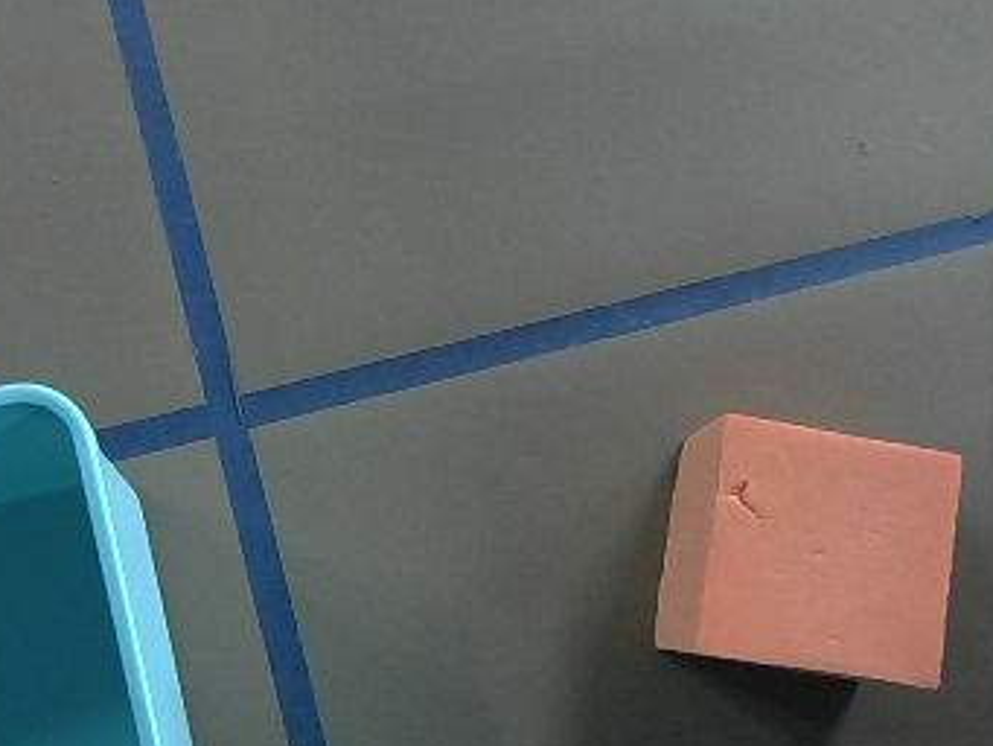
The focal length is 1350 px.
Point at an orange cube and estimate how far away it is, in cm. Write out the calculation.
Location: (805, 534)
Edges: (672, 528), (951, 568)
Size in the image = sqrt((951 - 672)^2 + (568 - 528)^2) = 282 px
Real size ≈ 7.4 cm
Depth = focal length * real size / size in the image = 1350 * 7.4 / 282 = 35.4 cm
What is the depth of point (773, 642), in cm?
33.5
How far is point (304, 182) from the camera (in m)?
0.40
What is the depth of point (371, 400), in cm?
39.3
